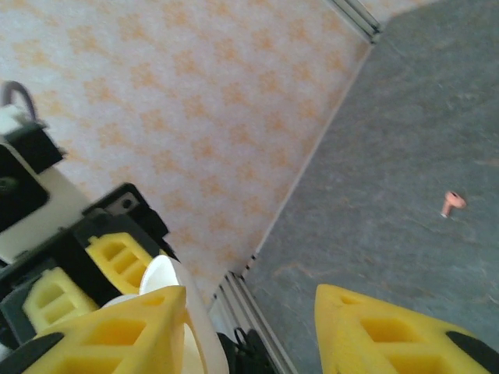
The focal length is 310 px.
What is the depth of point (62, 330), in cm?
6.4
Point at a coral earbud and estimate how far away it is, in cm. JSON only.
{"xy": [453, 202], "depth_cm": 38.0}
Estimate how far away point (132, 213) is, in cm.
19.4
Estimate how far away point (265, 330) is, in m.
0.581
